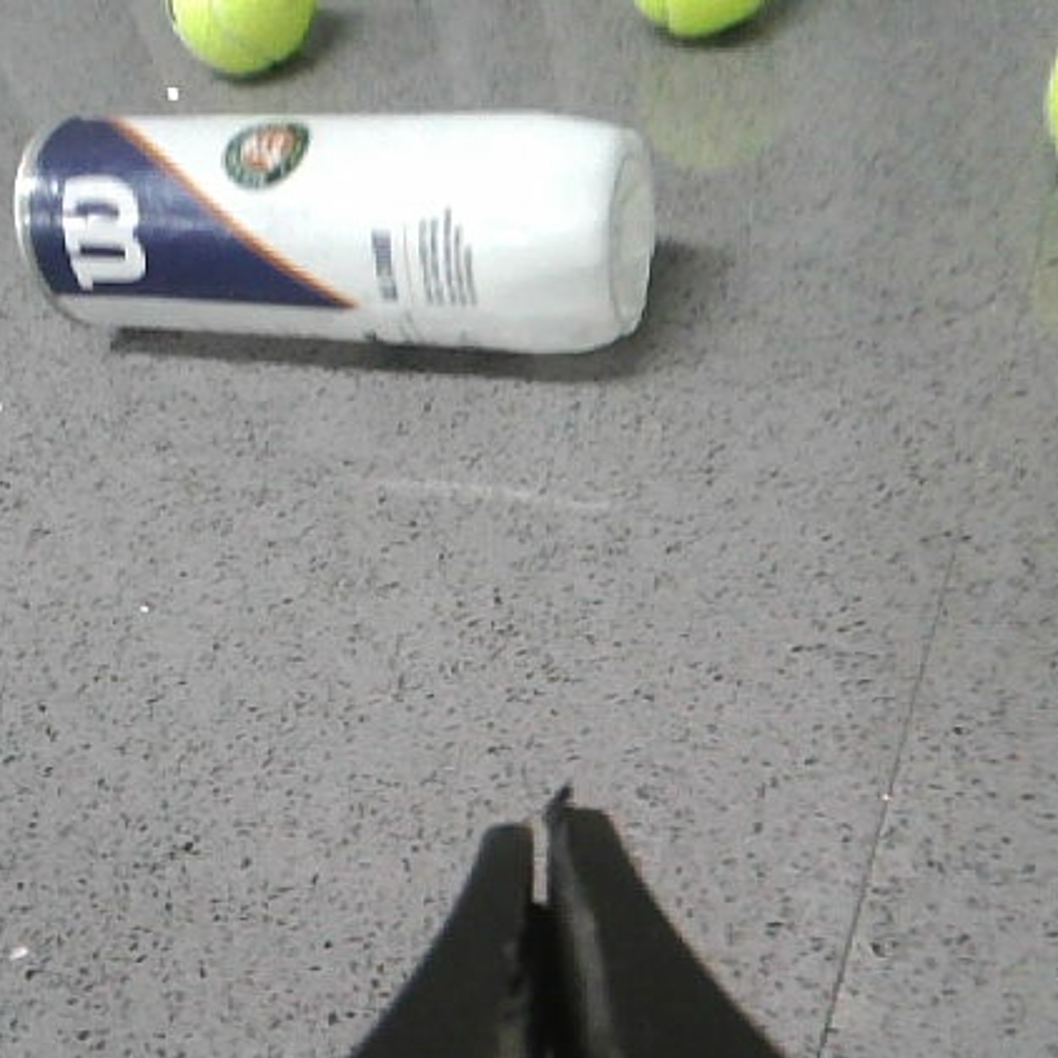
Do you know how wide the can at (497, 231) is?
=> 67 mm or so.
